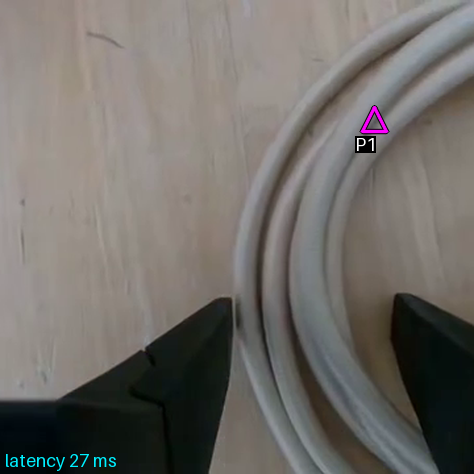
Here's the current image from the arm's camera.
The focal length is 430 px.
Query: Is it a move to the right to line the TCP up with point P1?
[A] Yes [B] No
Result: [A] Yes
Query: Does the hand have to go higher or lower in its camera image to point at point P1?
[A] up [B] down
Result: [A] up
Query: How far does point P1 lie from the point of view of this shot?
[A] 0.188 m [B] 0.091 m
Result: [B] 0.091 m
